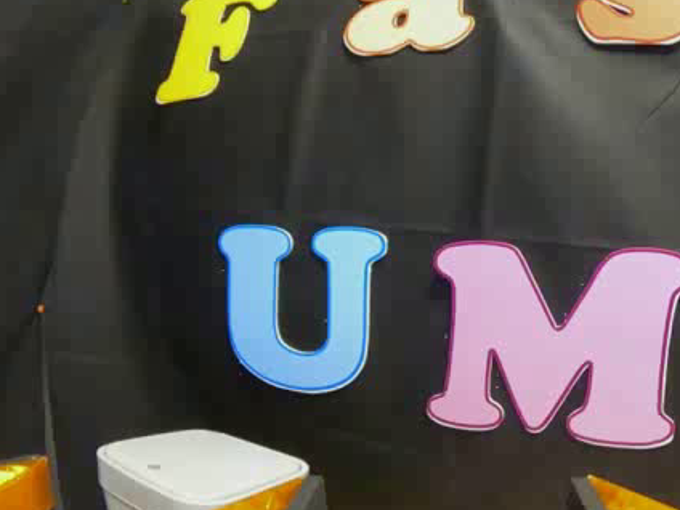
Q1. What's the as-the-crow-flies distance from the spot at (313, 206) to the spot at (432, 16) (m)? Tell me briefly.
A1. About 0.419 meters apart.

Q2. What's the as-the-crow-flies distance from the spot at (520, 494) to the spot at (124, 230) (m)? Tell me briefly.
A2. About 0.926 meters apart.

Q3. What's the as-the-crow-flies distance from the spot at (124, 398) to the spot at (542, 220) (m)? Tell me briefly.
A3. About 0.892 meters apart.

Q4. Which object lies further away from the lens, the spot at (124, 398) or the spot at (520, 494)? Answer in a sentence.
A4. The spot at (124, 398) is the farther one.

